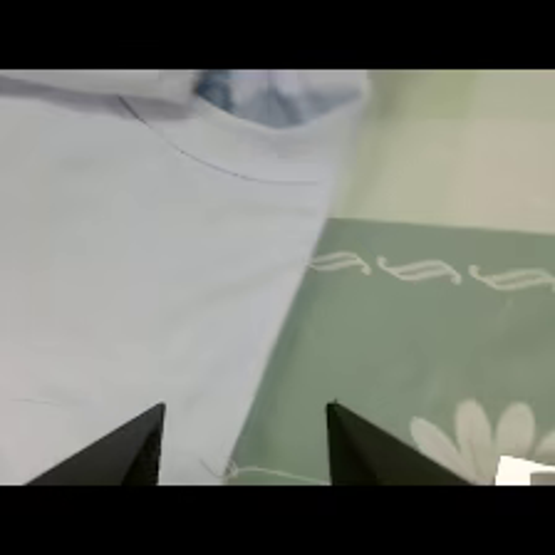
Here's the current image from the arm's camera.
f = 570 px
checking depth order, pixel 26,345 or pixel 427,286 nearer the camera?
pixel 427,286
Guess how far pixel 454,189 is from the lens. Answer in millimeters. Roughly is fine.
215
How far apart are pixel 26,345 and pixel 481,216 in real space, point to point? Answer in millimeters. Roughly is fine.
252
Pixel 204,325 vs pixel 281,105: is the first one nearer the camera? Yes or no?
no
